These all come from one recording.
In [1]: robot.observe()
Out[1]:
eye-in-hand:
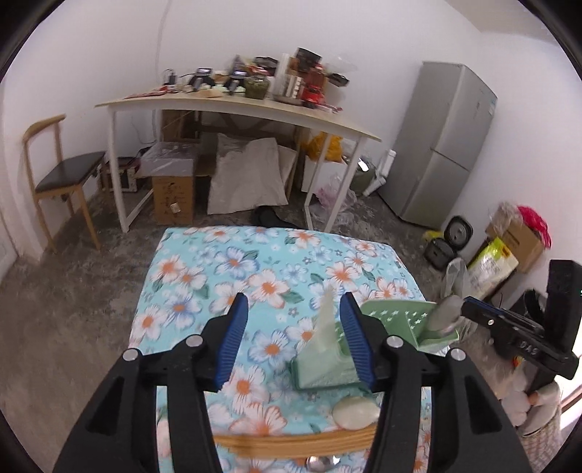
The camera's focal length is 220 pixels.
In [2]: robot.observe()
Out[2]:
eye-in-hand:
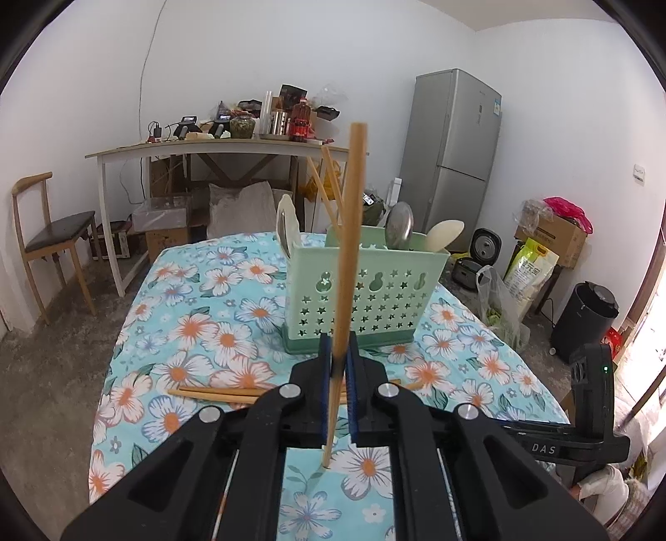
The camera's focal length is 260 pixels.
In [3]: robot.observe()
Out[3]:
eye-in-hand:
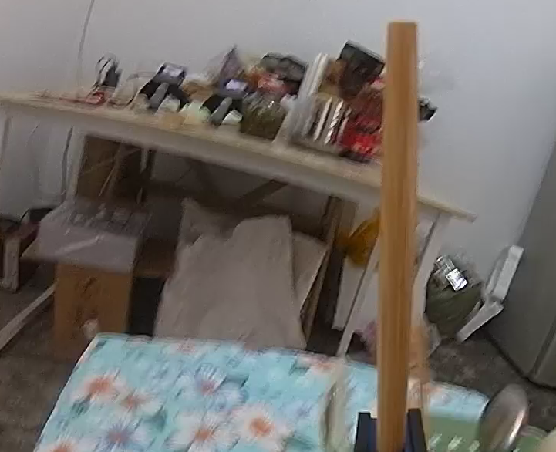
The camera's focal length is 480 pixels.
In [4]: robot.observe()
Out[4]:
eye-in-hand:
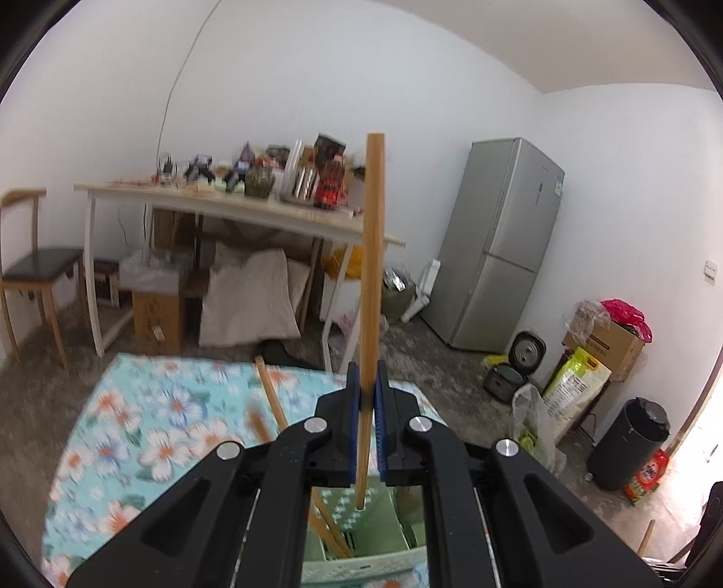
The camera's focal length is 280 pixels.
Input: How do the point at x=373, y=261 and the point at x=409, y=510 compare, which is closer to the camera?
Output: point at x=373, y=261
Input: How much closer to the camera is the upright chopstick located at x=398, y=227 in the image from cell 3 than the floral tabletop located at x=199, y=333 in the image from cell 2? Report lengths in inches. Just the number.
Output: 7.6
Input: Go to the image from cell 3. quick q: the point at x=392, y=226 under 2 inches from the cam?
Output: no
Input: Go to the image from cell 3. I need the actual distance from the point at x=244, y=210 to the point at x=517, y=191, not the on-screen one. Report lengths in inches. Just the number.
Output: 55.0
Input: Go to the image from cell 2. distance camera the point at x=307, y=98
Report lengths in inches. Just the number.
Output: 67.6
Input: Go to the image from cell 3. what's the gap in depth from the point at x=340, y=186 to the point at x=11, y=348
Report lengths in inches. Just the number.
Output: 9.8
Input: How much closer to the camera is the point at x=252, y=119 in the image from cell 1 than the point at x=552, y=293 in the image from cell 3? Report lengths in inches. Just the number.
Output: 12.4
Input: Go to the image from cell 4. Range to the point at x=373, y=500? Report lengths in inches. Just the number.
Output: 7.1
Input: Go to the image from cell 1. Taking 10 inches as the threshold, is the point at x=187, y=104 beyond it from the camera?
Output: yes
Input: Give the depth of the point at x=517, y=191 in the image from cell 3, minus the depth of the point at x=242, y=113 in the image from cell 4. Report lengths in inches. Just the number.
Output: 27.5
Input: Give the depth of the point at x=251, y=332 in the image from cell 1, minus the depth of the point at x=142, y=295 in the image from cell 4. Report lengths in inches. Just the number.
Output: -22.4
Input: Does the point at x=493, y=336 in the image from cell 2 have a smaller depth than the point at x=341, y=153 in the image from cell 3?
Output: yes
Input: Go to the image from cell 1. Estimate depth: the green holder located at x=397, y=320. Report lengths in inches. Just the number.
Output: 9.8
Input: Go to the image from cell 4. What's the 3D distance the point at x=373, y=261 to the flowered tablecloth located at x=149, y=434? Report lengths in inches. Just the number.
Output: 13.2
